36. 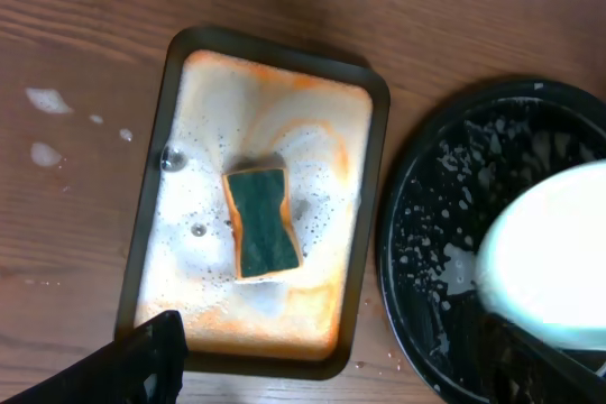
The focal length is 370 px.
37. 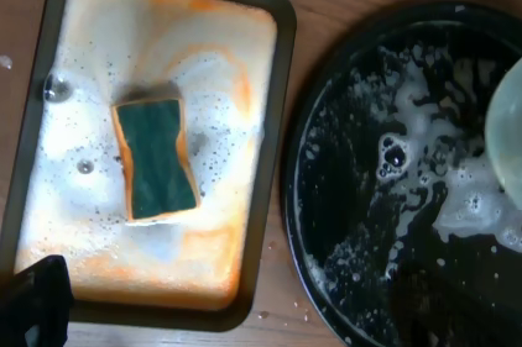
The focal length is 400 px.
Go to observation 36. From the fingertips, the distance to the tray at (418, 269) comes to 284 mm.
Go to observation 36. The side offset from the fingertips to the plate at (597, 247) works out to 245 mm right.
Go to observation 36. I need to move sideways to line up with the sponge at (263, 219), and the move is 55 mm left.
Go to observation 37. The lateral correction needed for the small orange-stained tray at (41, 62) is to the left.
